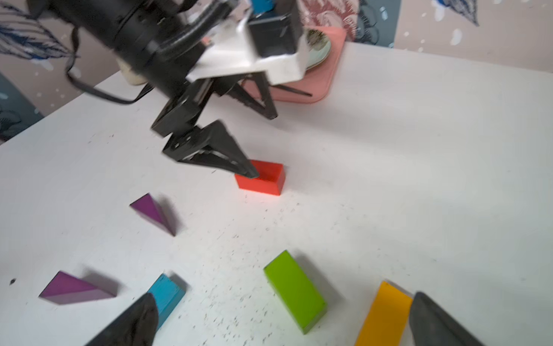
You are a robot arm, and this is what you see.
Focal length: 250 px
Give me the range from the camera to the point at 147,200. approx. 32.4 centimeters
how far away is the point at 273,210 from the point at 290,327 approx. 12.1 centimeters
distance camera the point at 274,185 approx. 31.9 centimeters
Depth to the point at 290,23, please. approx. 15.5 centimeters
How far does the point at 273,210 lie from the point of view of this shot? approx. 32.3 centimeters
